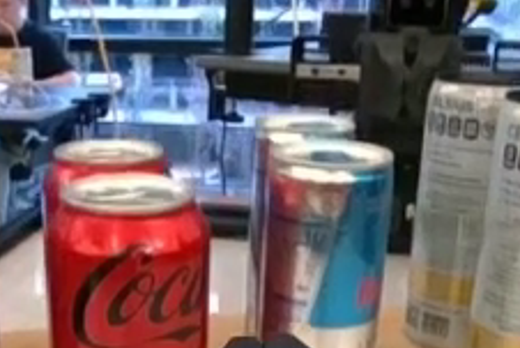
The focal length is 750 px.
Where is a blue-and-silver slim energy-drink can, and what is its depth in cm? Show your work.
Pixel: (330, 178)
Opposite edges: (264, 256), (386, 264)
Apparent span = sqrt((386 - 264)^2 + (264 - 256)^2) = 122 px
Real span ≈ 5.1 cm
Distance = focal length * real span / apparent span = 750 * 5.1 / 122 = 31.4 cm
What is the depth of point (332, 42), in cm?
109.4
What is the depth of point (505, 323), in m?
0.345
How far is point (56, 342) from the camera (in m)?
0.299
